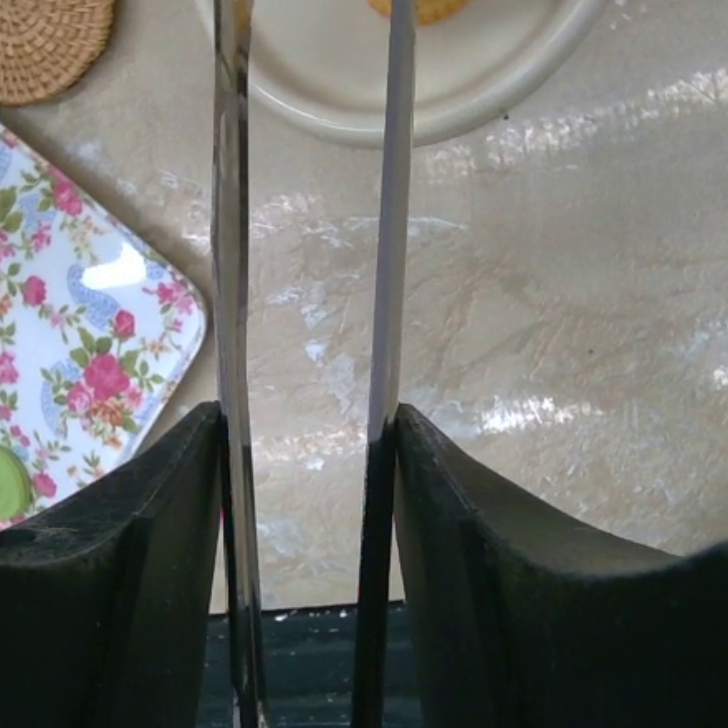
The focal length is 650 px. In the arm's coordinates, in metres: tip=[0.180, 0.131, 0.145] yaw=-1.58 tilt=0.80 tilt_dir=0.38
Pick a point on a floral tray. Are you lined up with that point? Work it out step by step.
Floral tray: at (30, 330)
Where the gripper would land if it went straight down: (426, 339)
Error right in the image ~ -0.203 m
Error up in the image ~ -0.005 m
Image right, in the arm's axes = (cos(yaw), sin(yaw)) = (cos(-1.58), sin(-1.58)) = (-0.009, -1.000)
Image up, in the arm's axes = (-sin(yaw), cos(yaw)) = (1.000, -0.009)
Move = error right * image right + error up * image up = -0.203 * (-0.009, -1.000) + (-0.005) * (1.000, -0.009) = (-0.003, 0.203) m
Goal = tip + move = (0.180, 0.131) + (-0.003, 0.203) = (0.177, 0.334) m
Length of the move = sqrt((-0.003)**2 + 0.203**2) = 0.203 m
Lined up (within 0.02 m)? 0.203 >= 0.02, so no
